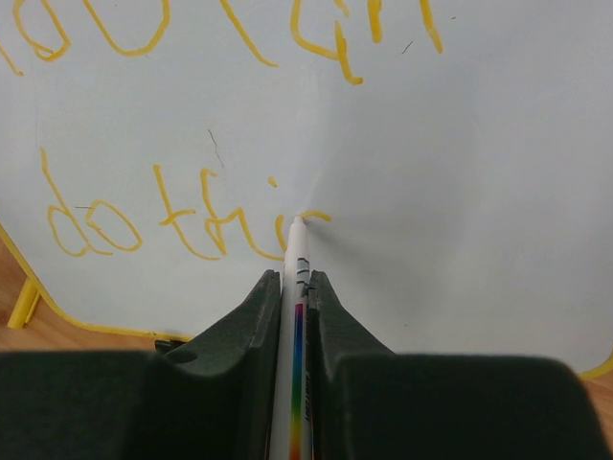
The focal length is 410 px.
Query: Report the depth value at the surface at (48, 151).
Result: ~20.2cm
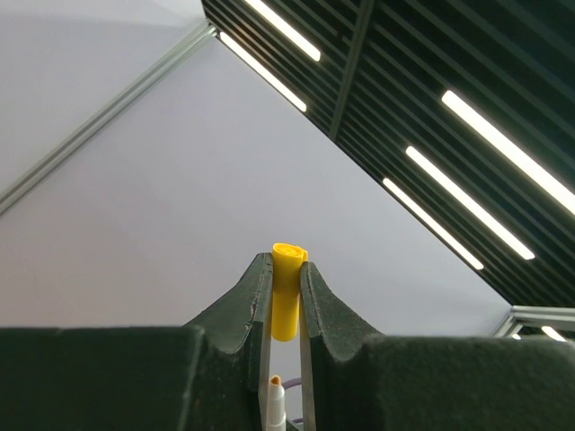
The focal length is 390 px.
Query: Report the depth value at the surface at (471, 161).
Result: ~231.8cm
